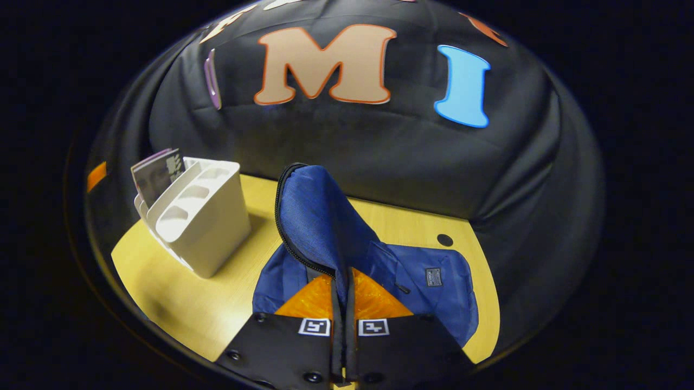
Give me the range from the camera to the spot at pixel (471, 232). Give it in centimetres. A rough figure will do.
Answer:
Roughly 45cm
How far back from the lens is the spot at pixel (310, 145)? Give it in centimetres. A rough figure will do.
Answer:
Roughly 44cm
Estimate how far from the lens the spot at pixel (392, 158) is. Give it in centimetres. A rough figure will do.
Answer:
Roughly 42cm
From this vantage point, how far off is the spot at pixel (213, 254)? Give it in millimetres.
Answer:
Roughly 255mm
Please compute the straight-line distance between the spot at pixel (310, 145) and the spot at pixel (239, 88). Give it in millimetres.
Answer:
Roughly 326mm
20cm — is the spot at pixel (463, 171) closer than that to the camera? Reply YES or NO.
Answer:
NO
